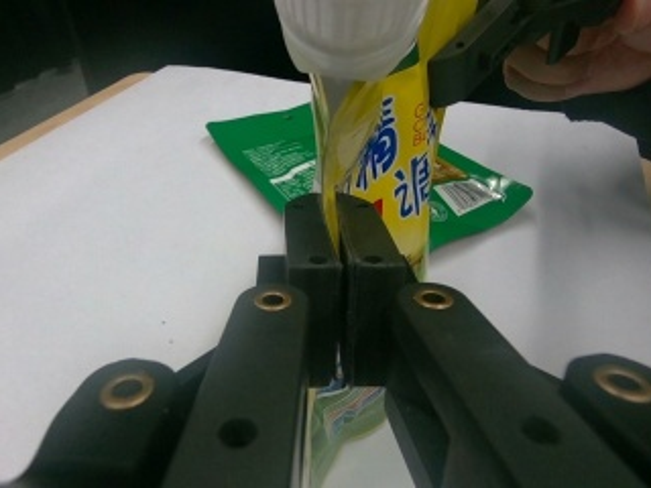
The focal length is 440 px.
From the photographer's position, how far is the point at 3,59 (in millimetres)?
1947

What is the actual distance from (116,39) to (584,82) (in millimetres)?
1260

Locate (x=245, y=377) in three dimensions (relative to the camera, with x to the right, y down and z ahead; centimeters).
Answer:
(-1.1, 1.8, 6.0)

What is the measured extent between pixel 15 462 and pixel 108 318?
0.083 meters

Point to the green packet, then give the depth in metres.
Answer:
[273, 165], 0.355 metres

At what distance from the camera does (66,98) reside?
202.5 centimetres

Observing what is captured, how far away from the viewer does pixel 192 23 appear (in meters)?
1.035

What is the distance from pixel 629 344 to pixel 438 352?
237 mm

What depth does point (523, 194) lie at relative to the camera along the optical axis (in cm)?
32.8

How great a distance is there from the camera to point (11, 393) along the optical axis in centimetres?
21.0

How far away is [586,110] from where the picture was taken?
0.298 metres

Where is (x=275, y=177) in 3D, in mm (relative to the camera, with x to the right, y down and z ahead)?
(-39, -51, 341)

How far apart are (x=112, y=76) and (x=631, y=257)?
137.1cm

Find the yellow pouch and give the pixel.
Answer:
(375, 143)

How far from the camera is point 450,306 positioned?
7.7cm

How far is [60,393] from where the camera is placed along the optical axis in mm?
212

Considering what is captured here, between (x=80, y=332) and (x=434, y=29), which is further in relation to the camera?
(x=80, y=332)

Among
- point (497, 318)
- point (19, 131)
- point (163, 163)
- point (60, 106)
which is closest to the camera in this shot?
point (497, 318)

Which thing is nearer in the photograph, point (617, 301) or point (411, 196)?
point (411, 196)
